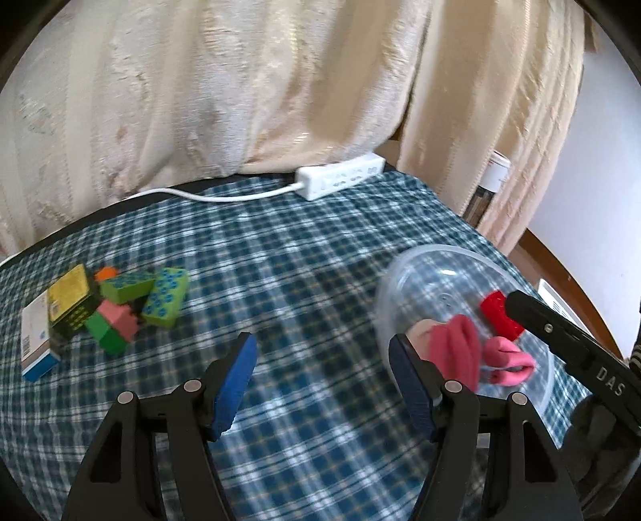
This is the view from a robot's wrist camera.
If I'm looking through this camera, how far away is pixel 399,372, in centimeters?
Close to 9.7 cm.
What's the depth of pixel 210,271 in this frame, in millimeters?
Estimated at 241 mm.
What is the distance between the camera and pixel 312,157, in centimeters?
33.4 cm from the camera.
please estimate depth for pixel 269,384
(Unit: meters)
0.172 m or so.
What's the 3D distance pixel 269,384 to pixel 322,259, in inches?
roughly 5.9 in
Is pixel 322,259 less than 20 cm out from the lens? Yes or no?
No.
